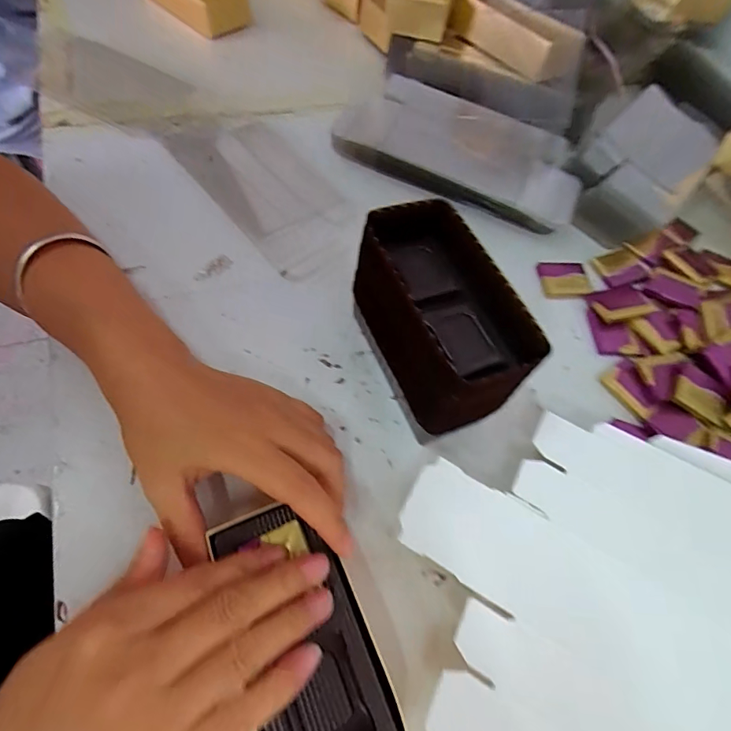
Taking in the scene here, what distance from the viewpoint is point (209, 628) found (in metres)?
0.171

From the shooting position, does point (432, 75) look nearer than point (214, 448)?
No

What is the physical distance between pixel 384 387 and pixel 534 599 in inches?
5.66

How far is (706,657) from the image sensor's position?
8.50 inches

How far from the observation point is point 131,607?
16.9cm

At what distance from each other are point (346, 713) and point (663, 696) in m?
0.145

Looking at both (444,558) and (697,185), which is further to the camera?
(697,185)

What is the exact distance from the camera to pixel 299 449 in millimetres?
222

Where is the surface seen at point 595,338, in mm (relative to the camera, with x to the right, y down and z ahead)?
(172, -20, 337)

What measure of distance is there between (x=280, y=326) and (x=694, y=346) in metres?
0.295

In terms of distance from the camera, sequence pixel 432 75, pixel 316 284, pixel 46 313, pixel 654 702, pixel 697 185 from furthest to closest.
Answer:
pixel 432 75 → pixel 697 185 → pixel 316 284 → pixel 46 313 → pixel 654 702

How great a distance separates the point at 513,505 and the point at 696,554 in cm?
9.8

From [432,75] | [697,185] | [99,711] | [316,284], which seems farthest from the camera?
[432,75]

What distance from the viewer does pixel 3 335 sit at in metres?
1.041

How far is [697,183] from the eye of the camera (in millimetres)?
381

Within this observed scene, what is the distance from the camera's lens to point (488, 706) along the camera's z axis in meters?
0.197

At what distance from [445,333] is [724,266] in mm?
302

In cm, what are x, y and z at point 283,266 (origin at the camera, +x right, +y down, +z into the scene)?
(-6.0, -7.3, 33.3)

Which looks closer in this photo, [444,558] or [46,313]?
[444,558]

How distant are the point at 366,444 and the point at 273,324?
104 millimetres

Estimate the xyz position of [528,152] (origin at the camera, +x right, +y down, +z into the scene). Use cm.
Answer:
(13.9, -18.1, 38.3)

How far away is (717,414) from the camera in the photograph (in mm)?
305

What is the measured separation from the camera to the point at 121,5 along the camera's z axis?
49.6cm
